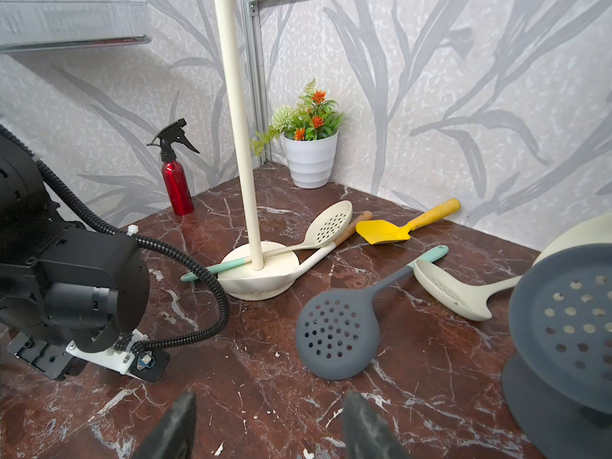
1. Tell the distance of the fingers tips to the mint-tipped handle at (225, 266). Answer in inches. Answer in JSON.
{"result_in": 15.1}
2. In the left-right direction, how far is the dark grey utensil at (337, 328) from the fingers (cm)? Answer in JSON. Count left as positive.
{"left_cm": -8.1}
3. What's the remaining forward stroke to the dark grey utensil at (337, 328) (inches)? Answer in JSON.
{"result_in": 7.4}
